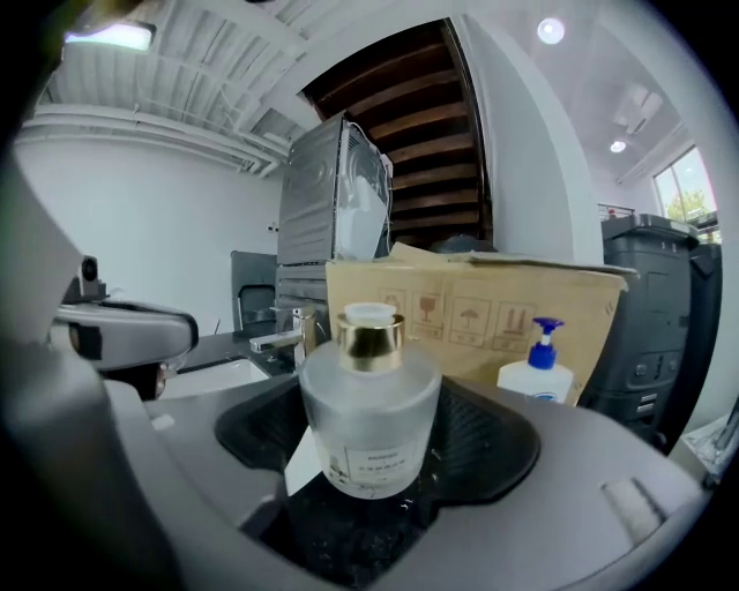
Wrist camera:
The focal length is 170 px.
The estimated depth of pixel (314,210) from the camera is 0.779 metres.
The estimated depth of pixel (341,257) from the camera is 0.759 metres.
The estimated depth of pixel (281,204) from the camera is 0.938 metres.
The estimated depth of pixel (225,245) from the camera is 1.730 metres.
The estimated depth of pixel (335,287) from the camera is 0.359 metres.
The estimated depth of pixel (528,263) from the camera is 0.165 metres.
